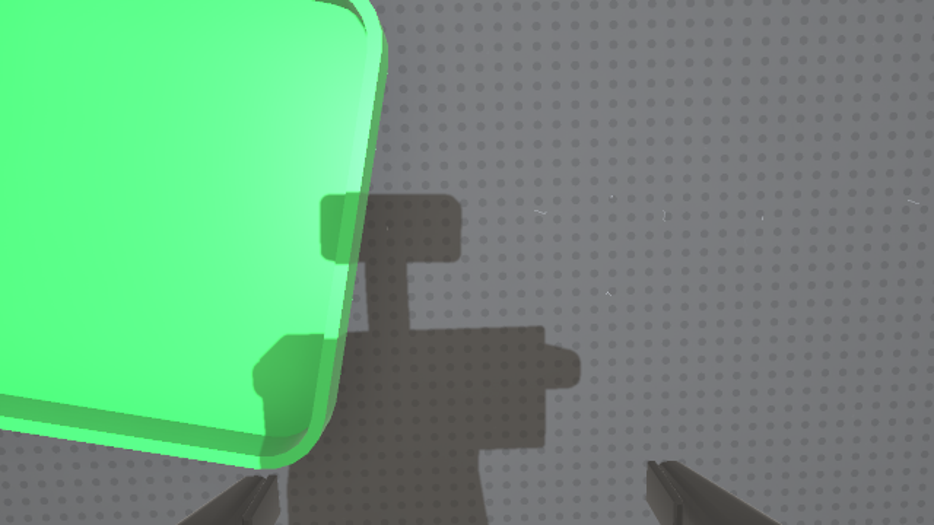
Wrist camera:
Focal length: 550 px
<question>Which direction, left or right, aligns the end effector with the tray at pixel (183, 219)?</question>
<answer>My answer: left.</answer>
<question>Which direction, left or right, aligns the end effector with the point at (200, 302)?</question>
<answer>My answer: left.</answer>
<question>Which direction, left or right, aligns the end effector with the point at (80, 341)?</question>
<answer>My answer: left.</answer>
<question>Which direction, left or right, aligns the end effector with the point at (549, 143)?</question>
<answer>My answer: right.</answer>
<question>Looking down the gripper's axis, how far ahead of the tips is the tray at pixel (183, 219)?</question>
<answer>Roughly 8.0 inches ahead of the tips.</answer>
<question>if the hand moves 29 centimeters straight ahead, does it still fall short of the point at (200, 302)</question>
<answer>No</answer>
